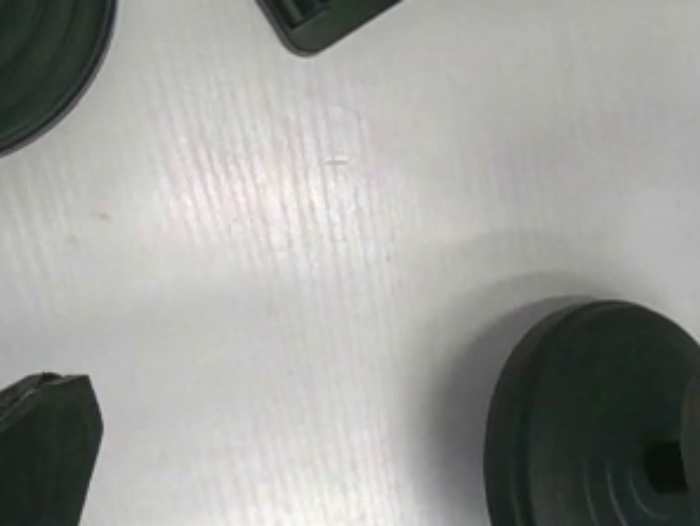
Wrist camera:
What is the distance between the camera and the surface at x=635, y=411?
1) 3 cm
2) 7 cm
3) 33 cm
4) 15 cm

3)

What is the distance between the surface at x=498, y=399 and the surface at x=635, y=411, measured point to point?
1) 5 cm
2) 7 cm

1)

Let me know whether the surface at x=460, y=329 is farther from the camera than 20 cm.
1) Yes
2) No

1)

